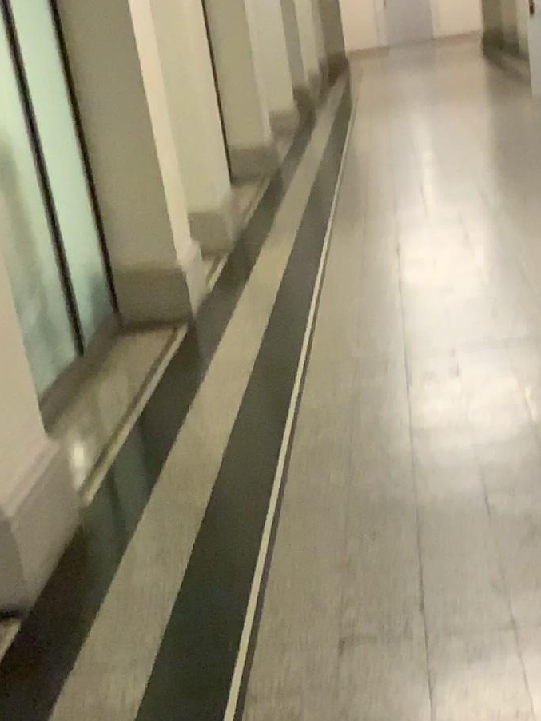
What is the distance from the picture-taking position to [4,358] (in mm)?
3579

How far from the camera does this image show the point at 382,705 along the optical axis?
105 inches

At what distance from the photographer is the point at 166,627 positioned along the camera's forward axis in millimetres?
3213

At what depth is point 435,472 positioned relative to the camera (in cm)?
404

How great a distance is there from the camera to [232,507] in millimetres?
3997

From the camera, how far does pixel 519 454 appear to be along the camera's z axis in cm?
410
